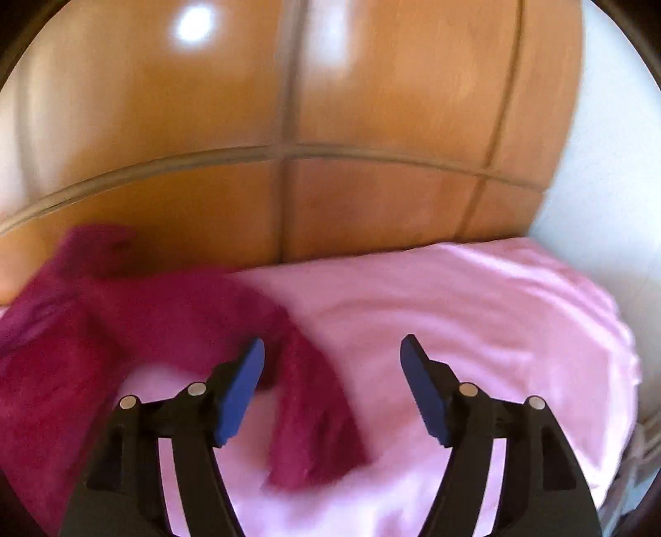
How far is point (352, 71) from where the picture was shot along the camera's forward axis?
252 mm

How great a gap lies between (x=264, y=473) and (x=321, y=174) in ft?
1.199

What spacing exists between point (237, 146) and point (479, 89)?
1.361ft

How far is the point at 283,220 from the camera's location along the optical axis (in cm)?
37.9

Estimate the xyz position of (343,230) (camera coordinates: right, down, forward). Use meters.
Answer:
(0.022, -0.075, 0.431)

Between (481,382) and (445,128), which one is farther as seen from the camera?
(445,128)

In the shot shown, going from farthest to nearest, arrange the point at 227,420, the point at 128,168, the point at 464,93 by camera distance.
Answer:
the point at 464,93, the point at 128,168, the point at 227,420

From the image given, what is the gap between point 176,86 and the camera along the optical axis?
0.639 ft

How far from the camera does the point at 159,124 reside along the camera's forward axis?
218 millimetres

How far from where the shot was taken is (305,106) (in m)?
0.272

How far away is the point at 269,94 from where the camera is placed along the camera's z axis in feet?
0.812

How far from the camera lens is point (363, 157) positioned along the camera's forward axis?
34.9cm

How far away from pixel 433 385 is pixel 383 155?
1.176 feet

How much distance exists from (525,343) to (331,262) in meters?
0.347

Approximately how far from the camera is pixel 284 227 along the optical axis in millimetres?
388

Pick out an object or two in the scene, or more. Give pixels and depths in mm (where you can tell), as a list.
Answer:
- bedspread (474, 322): 330 mm
- white wall (611, 165)

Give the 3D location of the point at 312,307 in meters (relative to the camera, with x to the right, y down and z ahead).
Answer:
(-0.023, 0.045, 0.339)

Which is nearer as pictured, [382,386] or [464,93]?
[382,386]
